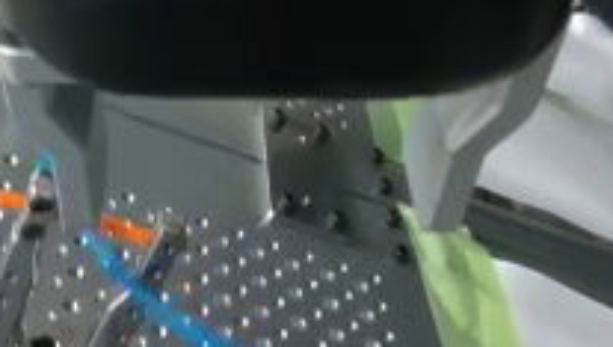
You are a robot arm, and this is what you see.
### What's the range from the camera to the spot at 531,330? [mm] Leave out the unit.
514

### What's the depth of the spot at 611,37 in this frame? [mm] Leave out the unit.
1035

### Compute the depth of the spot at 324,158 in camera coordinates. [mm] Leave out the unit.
546

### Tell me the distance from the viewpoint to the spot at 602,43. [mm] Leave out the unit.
1007

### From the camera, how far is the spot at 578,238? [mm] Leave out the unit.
641

